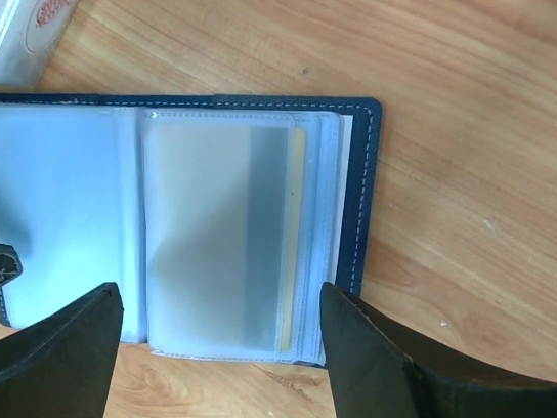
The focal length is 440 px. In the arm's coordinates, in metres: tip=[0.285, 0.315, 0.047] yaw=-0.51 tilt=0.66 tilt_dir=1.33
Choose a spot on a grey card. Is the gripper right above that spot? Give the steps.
Grey card: at (220, 224)
Going straight down, the gripper lands at: (214, 279)
Offset right in the picture ≈ 0.003 m
Offset up in the picture ≈ 0.021 m
Picture right, in the arm's axes = (cos(yaw), sin(yaw)) = (cos(-0.51), sin(-0.51)) = (0.873, -0.488)
Picture up, in the arm's axes = (-sin(yaw), cos(yaw)) = (0.488, 0.873)
Move = offset right × picture right + offset up × picture up = 0.003 × (0.873, -0.488) + 0.021 × (0.488, 0.873) = (0.013, 0.017) m
Goal = tip + move = (0.285, 0.315) + (0.013, 0.017) = (0.298, 0.332) m
Length of the move = √(0.013² + 0.017²) = 0.021 m
Lined up (within 0.02 m)? 0.021 ≥ 0.02, so no
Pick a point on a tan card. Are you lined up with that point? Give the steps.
Tan card: at (293, 235)
Going straight down, the gripper lands at: (214, 279)
Offset right in the picture ≈ 0.029 m
Offset up in the picture ≈ 0.017 m
Picture right, in the arm's axes = (cos(yaw), sin(yaw)) = (cos(-0.51), sin(-0.51)) = (0.873, -0.488)
Picture up, in the arm's axes = (-sin(yaw), cos(yaw)) = (0.488, 0.873)
Move = offset right × picture right + offset up × picture up = 0.029 × (0.873, -0.488) + 0.017 × (0.488, 0.873) = (0.034, 0.001) m
Goal = tip + move = (0.285, 0.315) + (0.034, 0.001) = (0.319, 0.316) m
Length of the move = √(0.034² + 0.001²) = 0.034 m
Lined up (within 0.02 m)? 0.034 ≥ 0.02, so no
